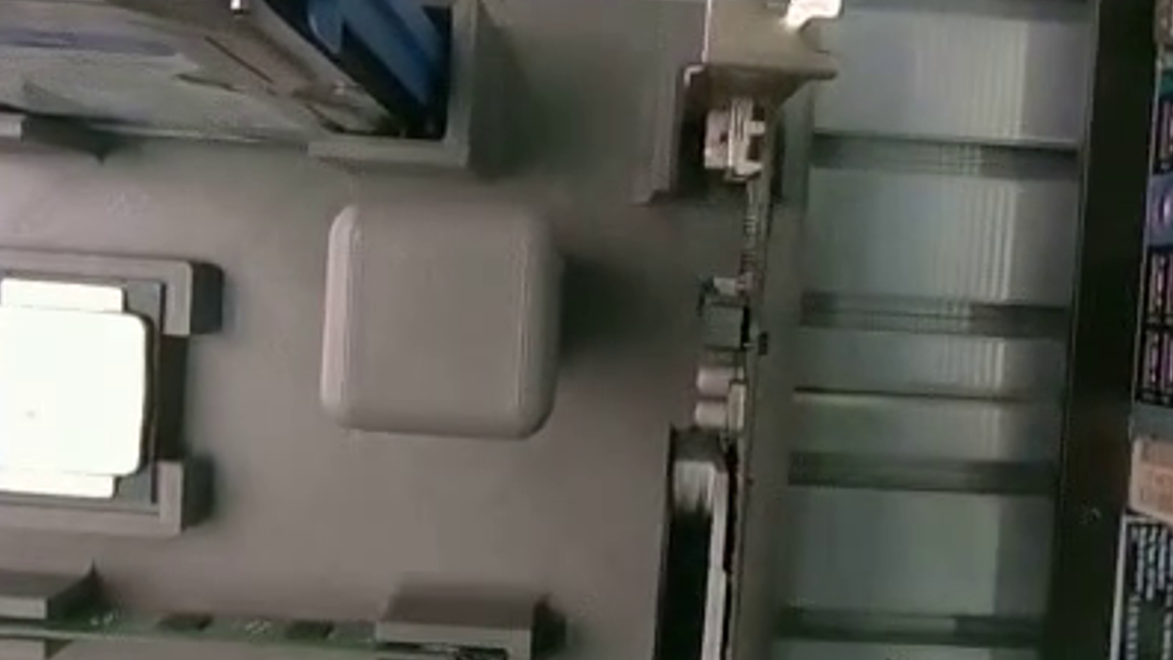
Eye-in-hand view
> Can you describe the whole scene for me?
The view shows a grey work surface with several parts resting in holders and a plain block standing among them. A board with components along it stands on edge to the right of the block. Past that are pale panels with darker bands, a dark strip and some items with printed packaging.
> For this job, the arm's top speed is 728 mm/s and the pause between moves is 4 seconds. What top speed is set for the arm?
The arm's top speed is set to 728 mm/s.
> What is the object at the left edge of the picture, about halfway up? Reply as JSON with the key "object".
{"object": "bright white plate with rounded corners in a holder"}
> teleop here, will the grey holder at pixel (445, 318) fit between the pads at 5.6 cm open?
yes
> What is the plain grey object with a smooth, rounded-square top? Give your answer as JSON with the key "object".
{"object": "block"}
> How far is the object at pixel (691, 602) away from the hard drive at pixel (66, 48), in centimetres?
13.8 cm
